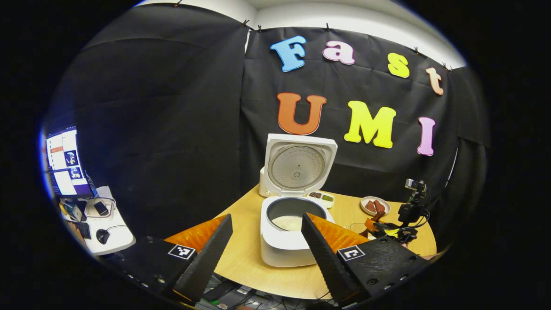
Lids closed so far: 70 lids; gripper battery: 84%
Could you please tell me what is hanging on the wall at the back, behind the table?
A black cloth with colourful letters
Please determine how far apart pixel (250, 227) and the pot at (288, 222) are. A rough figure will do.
~143 mm.
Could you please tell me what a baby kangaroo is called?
A joey
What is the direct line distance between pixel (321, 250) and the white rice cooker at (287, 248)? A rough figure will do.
~209 mm.
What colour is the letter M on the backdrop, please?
The letter M is yellow.
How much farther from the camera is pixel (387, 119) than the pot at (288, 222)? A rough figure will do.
~211 mm.
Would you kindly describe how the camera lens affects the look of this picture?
Fisheye distortion with dark, rounded edges
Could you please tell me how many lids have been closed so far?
So far, 70 lids have been closed.
